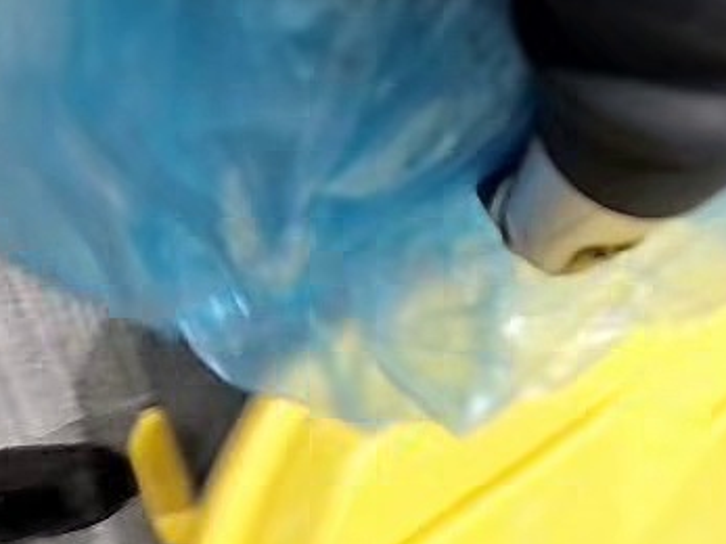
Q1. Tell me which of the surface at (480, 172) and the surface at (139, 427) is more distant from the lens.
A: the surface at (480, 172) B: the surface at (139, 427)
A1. B: the surface at (139, 427)

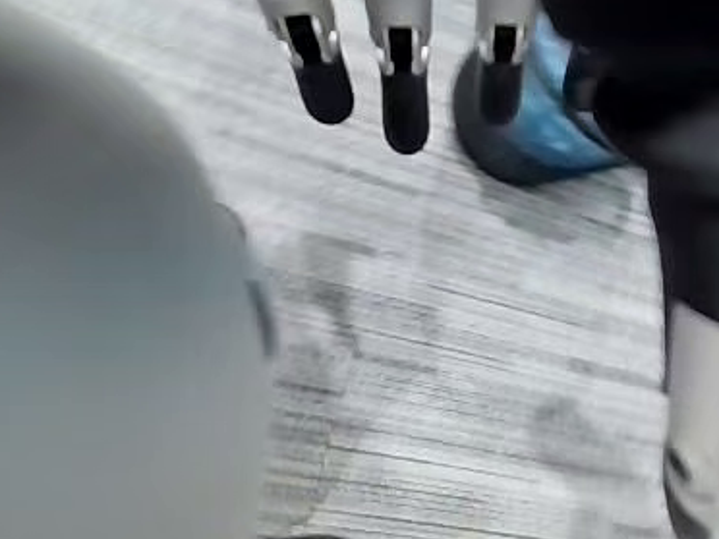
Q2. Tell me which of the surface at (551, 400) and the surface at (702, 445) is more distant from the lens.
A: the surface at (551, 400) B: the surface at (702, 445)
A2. A: the surface at (551, 400)

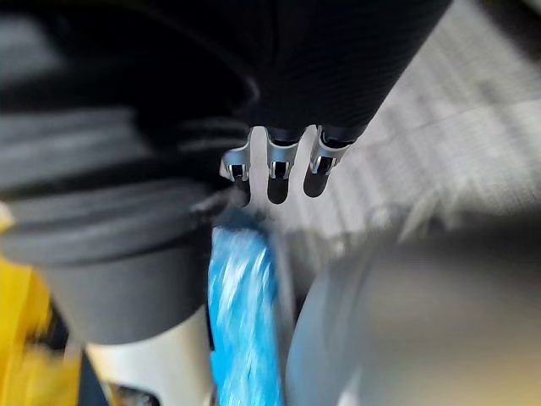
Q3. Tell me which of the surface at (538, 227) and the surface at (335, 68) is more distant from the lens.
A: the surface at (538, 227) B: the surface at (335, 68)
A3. A: the surface at (538, 227)

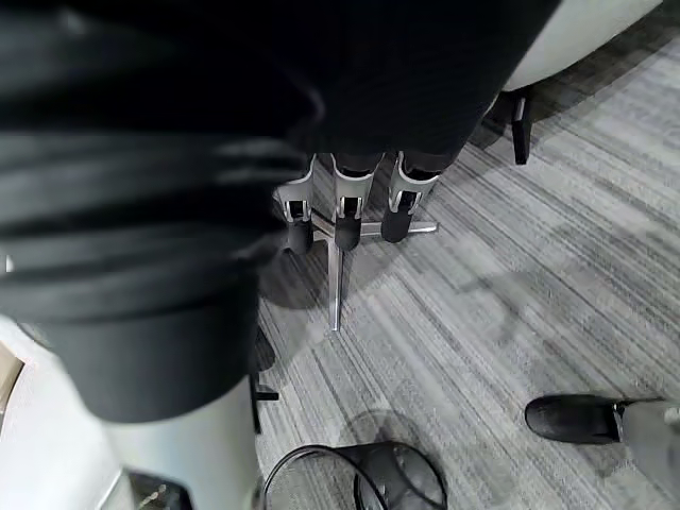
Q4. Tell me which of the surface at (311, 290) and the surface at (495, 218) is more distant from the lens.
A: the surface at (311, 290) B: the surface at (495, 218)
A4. A: the surface at (311, 290)

